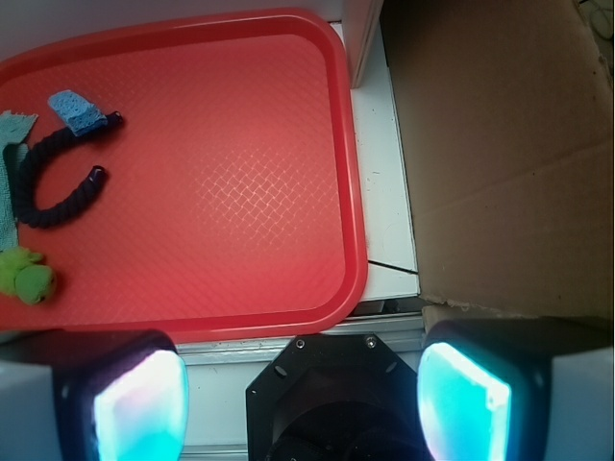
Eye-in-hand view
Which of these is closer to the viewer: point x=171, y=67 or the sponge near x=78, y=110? The sponge near x=78, y=110.
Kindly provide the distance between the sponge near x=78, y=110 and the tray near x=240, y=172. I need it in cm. 14.6 cm.
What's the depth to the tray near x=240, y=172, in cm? 29.0 cm.
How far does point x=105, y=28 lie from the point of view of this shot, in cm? 29.2 cm.
